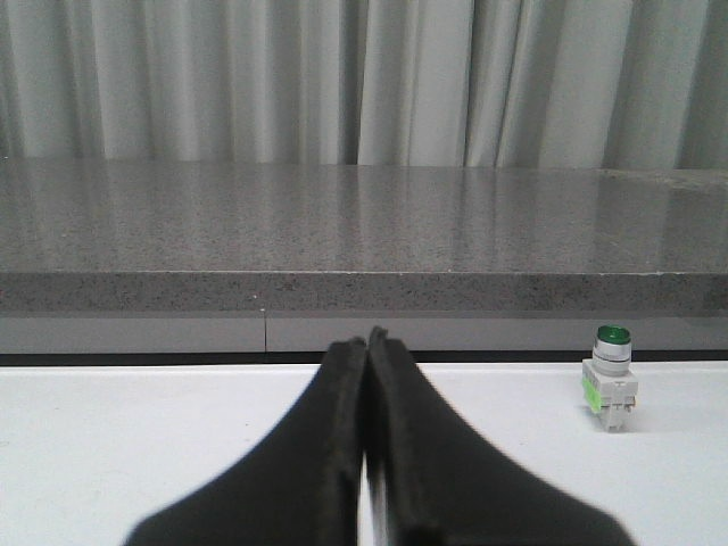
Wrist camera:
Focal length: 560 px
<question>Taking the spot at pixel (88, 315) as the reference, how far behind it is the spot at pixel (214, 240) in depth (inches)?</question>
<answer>~3.4 in.</answer>
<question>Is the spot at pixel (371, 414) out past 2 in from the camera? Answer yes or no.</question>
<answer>Yes.</answer>
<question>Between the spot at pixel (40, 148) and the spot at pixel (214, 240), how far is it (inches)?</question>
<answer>~28.5 in.</answer>
